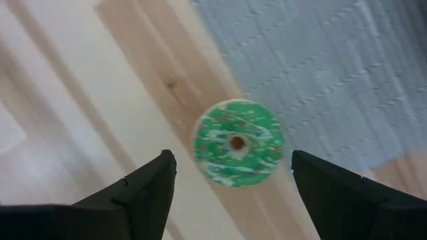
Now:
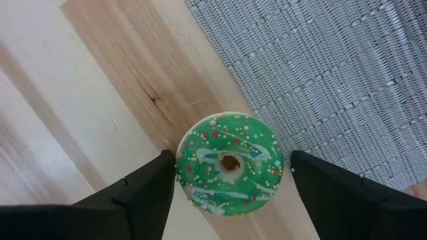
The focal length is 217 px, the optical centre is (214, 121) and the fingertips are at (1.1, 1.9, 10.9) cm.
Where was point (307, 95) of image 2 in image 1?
[291, 80]
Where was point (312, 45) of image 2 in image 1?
[295, 36]
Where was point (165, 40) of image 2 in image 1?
[180, 34]
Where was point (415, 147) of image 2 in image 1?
[386, 128]
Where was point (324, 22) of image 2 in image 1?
[306, 16]
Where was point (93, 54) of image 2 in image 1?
[121, 47]
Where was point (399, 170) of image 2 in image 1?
[372, 149]
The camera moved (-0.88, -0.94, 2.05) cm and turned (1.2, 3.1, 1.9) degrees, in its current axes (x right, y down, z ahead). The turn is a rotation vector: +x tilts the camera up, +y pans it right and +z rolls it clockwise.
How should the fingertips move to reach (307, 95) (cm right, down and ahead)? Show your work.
In image 1: (291, 80)
Lens distortion: small
Without the rotation = (291, 80) rotated by (-1.2, -3.1, -1.9) degrees = (276, 83)
Shift in x = 276 − 307 = -31 px
Pixels from centre = 276 − 214 = 62 px
Depth = (focal length × move right − pixels from centre × move ahead) ÷ shift = (217 × (-0.88) − 62 × 2.05) ÷ (-31) = (-190.96 − 127.1) ÷ (-31) = -318.06 ÷ (-31) = 10.3 cm
Right of the camera = (x − centre x) × depth ÷ focal length = (307 − 214) × 10.3 ÷ 217 = 4.4 cm
Down from the camera = (y − centre y) × depth ÷ focal length = (95 − 121) × 10.3 ÷ 217 = -1.2 cm
Offset = (right, down, depth) − fingertips = (4.4, -1.2, 10.3) − (1.1, 1.9, 10.9) = (3.3, -3.1, -0.6) cm
If I closed now, would that point be between the fingertips? no
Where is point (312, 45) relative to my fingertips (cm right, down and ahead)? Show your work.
In image 1: (295, 36)
Lens distortion: small
Without the rotation = (295, 36) rotated by (-1.2, -3.1, -1.9) degrees = (279, 40)
Shift in x = 279 − 312 = -33 px
Pixels from centre = 279 − 214 = 65 px
Depth = (focal length × move right − pixels from centre × move ahead) ÷ shift = (217 × (-0.88) − 65 × 2.05) ÷ (-33) = (-190.96 − 133.25) ÷ (-33) = -324.21 ÷ (-33) = 9.8 cm
Right of the camera = (x − centre x) × depth ÷ focal length = (312 − 214) × 9.8 ÷ 217 = 4.4 cm
Down from the camera = (y − centre y) × depth ÷ focal length = (45 − 121) × 9.8 ÷ 217 = -3.4 cm
Offset = (right, down, depth) − fingertips = (4.4, -3.4, 9.8) − (1.1, 1.9, 10.9) = (3.3, -5.3, -1.1) cm
If I closed now, would that point be between the fingertips? no
